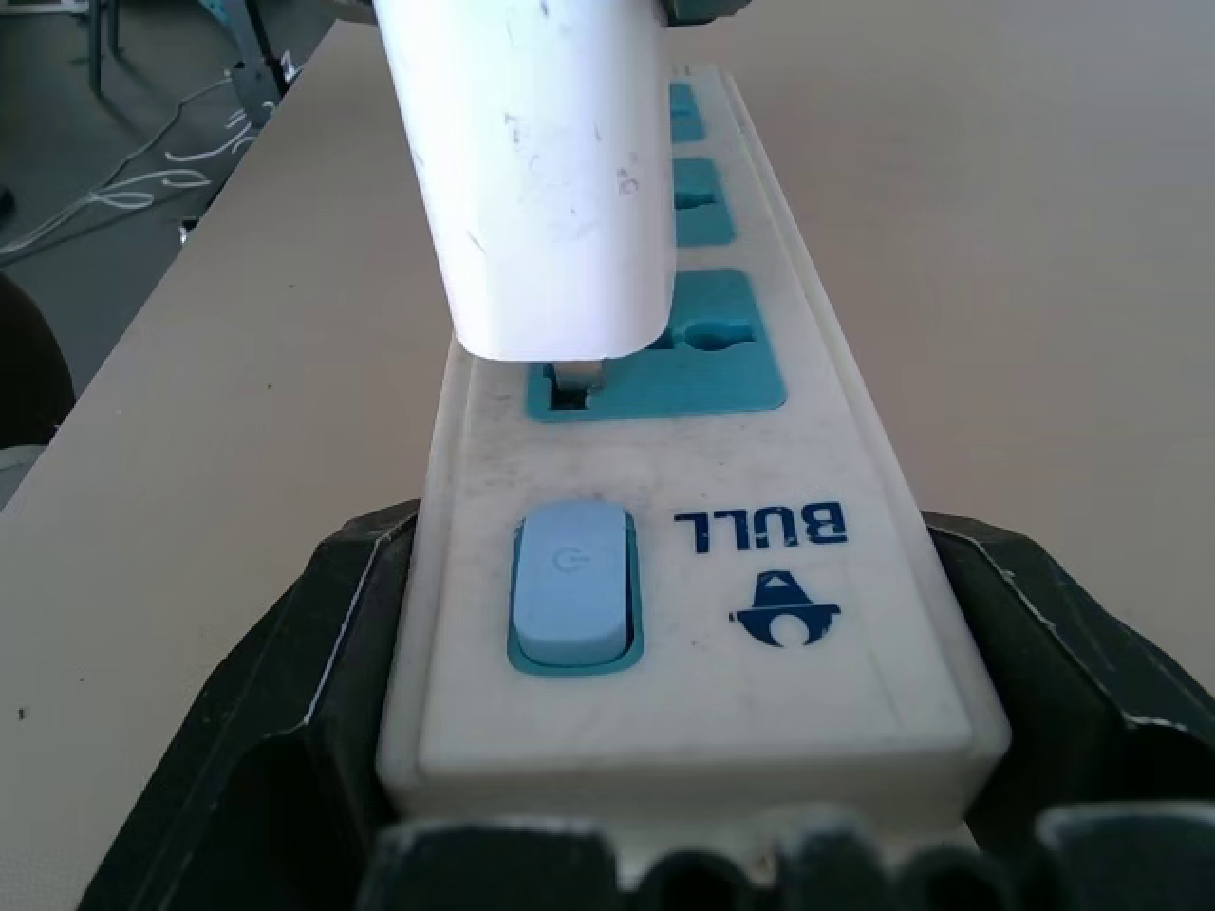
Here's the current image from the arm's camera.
Query: Compute the real length of the switch.
Result: Roughly 1.8 cm at its longest.
Query: In the real world, how wide is the switch?
Result: My estimate is 1.1 cm.
Query: How far would I have to move to get from the switch at [572, 574] to the power strip at [803, 672] in a straight line?
Result: I get 2.4 cm.
Query: What's the distance from my viewpoint to the switch?
Result: Maybe 7.5 cm.
